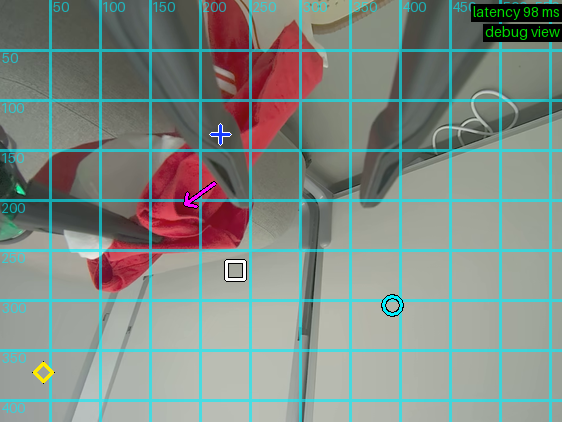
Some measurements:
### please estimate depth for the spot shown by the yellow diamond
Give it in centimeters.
111.4

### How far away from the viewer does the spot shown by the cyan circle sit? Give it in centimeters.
62.6

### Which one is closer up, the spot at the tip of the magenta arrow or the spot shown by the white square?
spot at the tip of the magenta arrow

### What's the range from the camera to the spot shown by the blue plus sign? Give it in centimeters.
7.2

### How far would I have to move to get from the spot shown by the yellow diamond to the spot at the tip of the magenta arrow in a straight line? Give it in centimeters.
142.6

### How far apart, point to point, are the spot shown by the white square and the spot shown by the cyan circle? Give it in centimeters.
61.7

